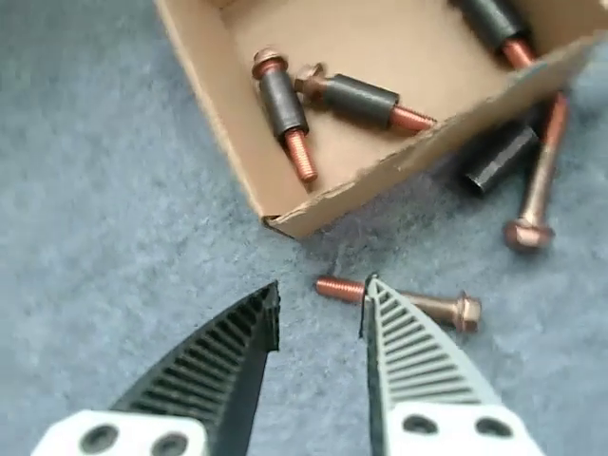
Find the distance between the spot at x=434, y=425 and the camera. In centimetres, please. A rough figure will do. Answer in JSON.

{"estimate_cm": 8}

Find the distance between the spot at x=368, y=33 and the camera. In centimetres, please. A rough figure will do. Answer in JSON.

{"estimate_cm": 23}

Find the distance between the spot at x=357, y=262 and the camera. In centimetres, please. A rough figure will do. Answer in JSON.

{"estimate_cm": 21}

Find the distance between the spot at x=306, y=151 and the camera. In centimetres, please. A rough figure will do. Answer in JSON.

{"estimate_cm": 22}

